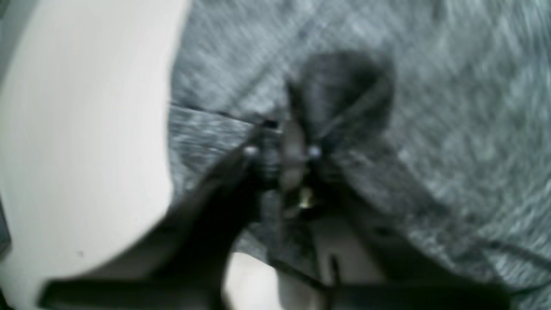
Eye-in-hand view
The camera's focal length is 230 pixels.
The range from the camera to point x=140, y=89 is 199 mm.
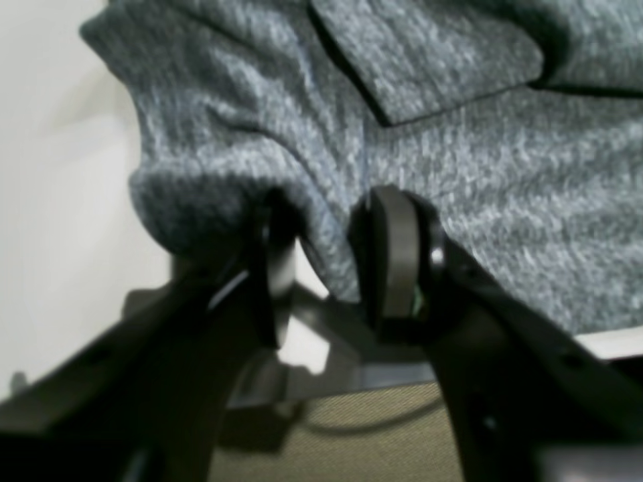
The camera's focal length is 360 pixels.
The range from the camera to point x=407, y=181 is 118 mm.
